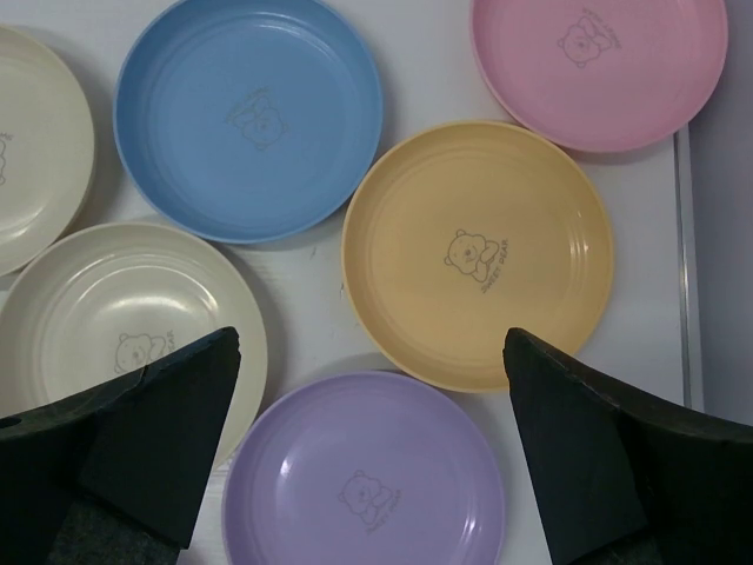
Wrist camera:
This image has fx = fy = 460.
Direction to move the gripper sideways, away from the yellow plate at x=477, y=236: left.
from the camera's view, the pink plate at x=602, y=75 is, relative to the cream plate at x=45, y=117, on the right.
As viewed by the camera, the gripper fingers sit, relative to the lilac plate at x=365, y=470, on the right.
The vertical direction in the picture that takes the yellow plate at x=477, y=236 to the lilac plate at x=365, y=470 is down.
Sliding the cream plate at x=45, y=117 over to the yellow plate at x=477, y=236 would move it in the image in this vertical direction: down.
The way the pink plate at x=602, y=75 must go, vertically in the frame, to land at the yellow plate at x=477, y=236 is down.
